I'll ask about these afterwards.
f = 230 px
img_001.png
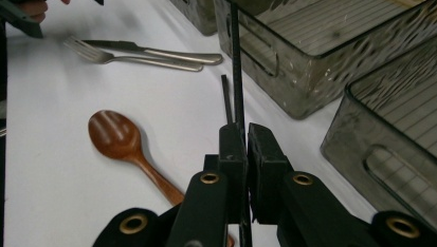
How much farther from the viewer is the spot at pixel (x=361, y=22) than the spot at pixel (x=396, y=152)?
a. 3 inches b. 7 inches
b
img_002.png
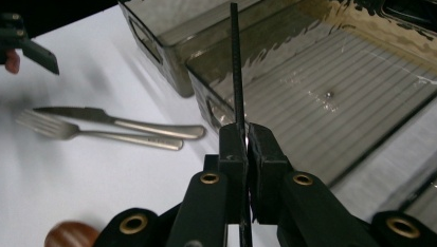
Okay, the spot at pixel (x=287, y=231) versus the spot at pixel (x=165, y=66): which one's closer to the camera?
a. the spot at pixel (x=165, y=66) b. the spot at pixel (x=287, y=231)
b
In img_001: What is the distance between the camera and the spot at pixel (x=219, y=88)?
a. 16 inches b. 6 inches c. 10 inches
c
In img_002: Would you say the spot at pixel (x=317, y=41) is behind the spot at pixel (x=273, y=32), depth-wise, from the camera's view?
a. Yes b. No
a
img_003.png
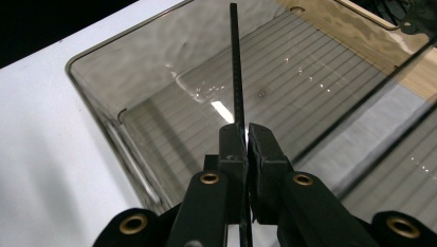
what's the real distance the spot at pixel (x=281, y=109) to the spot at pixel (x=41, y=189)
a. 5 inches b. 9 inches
b
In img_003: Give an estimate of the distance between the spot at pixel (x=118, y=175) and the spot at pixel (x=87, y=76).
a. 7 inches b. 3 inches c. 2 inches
b
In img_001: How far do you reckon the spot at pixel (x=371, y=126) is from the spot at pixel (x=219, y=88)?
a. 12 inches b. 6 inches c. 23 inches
b
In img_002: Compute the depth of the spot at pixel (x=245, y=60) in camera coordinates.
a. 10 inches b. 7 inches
a
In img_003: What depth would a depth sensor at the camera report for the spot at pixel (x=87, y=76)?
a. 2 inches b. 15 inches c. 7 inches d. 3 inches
c
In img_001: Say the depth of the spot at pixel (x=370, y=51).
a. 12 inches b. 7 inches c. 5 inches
b
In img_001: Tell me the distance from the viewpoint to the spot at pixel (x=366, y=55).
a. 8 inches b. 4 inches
a
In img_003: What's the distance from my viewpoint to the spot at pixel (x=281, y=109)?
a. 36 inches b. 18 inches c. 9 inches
c
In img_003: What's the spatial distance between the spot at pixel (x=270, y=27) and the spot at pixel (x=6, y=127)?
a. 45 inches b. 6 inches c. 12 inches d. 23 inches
c
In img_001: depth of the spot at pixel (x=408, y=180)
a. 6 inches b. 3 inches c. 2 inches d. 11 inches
a
